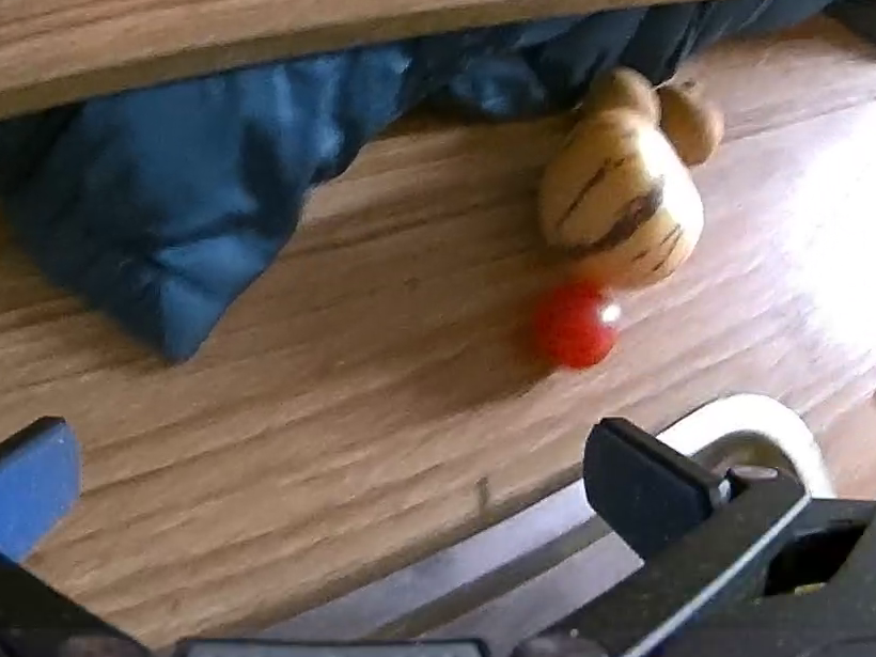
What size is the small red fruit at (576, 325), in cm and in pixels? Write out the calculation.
Actual size ≈ 2.5 cm
Edges: (572, 367), (581, 280)
Size in the image = √((581 - 572)² + (367 - 280)²) = 87 px
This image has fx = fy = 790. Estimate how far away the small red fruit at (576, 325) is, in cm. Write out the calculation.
Distance from the camera = focal length · actual size / size in the image = 790 · 2.5 / 87 = 22.7 cm
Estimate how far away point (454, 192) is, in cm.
23.9
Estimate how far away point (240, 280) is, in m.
0.21
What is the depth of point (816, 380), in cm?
24.0
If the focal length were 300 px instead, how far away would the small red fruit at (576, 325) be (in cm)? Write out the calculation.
Distance from the camera = focal length · actual size / size in the image = 300 · 2.5 / 87 = 8.6 cm
